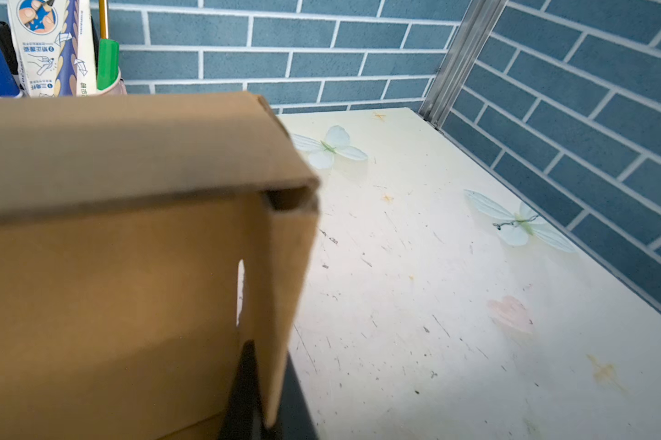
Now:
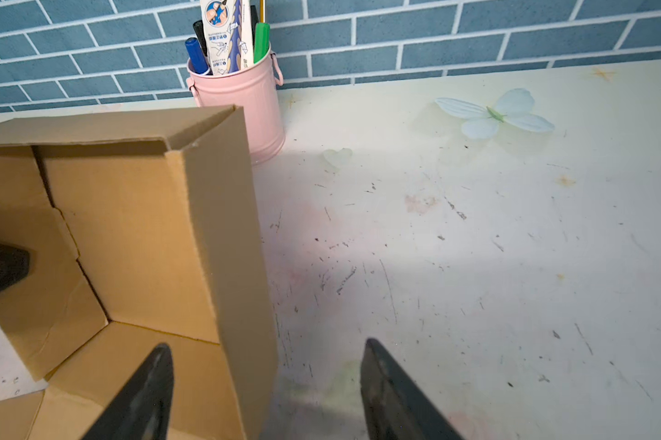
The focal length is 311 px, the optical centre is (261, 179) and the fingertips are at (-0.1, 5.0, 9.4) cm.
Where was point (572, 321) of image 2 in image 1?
[430, 314]
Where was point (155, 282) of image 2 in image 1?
out of view
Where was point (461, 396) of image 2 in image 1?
[391, 425]
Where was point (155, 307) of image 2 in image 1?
out of view
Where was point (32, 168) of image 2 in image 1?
out of view
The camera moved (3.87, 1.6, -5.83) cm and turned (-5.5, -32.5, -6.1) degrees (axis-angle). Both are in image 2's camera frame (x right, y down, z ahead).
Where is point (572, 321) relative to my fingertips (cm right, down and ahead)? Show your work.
Same point in image 1: (430, 314)
Lens distortion: small
Without the rotation = (430, 314) rotated by (5.5, 32.5, 6.1) degrees = (758, 405)
Disparity in x = 758 - 572 = 186 px
Pixels from centre = 758 - 261 = 497 px
Depth = (focal length * move right - pixels from centre * move ahead) / disparity = (311 * 3.87 - 497 * (-5.83)) / 186 = (1203.57 - (-2897.51)) / 186 = 4101.08 / 186 = 22.0 cm
Right of the camera: about 22.1 cm
Down from the camera: about 9.4 cm
Offset = (right, down, depth) - fingertips = (22.1, 9.4, 22.0) - (-0.1, 5.0, 9.4) = (22.2, 4.4, 12.6) cm
Is that point where the fingertips would close? no
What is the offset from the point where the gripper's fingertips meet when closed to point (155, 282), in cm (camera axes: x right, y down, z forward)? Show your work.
Same point in image 1: out of view, so can't triangulate
Depth: about 21.2 cm
Right of the camera: about -7.3 cm
Down from the camera: about 6.6 cm
Offset = (right, down, depth) - fingertips = (-7.3, 6.6, 21.2) - (-0.1, 5.0, 9.4) = (-7.2, 1.6, 11.8) cm
Is that point where the fingertips would close? no
